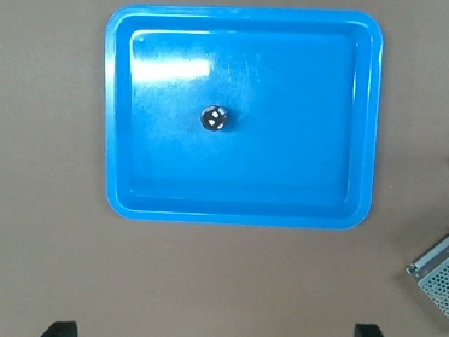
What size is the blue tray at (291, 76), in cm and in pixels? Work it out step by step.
True span: about 33.1 cm
Opposite edges: (107, 109), (377, 121)
Span in the image = sqrt((377 - 107)^2 + (121 - 109)^2) = 270 px
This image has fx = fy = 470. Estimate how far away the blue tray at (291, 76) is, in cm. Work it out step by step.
Distance from the camera = focal length * true span / span in the image = 470 * 33.1 / 270 = 57.6 cm
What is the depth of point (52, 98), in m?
0.606
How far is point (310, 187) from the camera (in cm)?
61.0
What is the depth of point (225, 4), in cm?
58.0
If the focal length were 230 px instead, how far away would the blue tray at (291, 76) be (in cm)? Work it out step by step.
Distance from the camera = focal length * true span / span in the image = 230 * 33.1 / 270 = 28.2 cm
